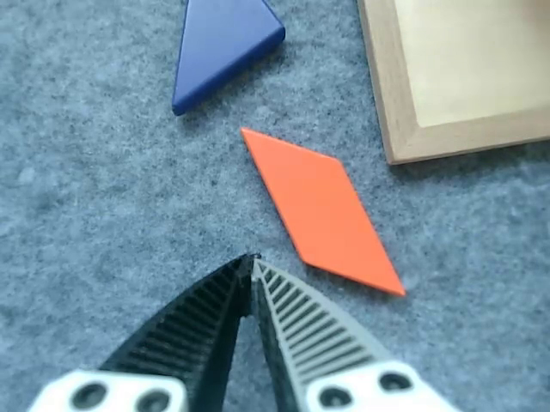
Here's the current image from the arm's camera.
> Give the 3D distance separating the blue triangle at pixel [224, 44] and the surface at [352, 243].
3.0 in
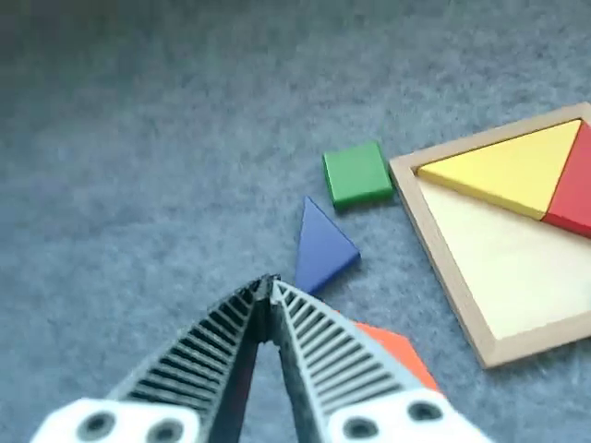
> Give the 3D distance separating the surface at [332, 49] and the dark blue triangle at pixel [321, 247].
6.2 in
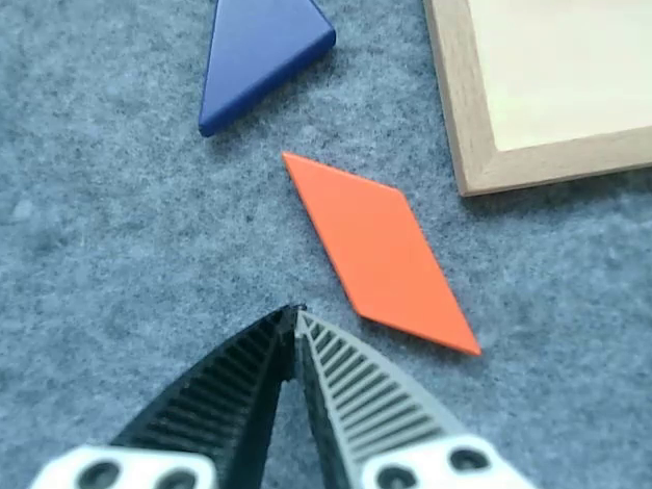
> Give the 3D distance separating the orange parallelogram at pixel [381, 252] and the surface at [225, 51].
2.7 in
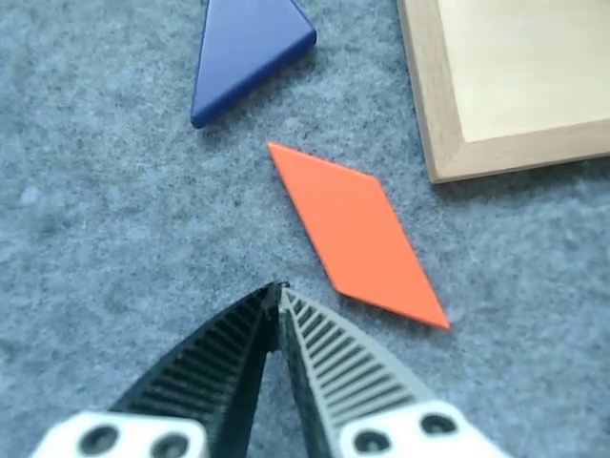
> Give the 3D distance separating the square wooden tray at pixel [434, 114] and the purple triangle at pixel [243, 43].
2.3 in
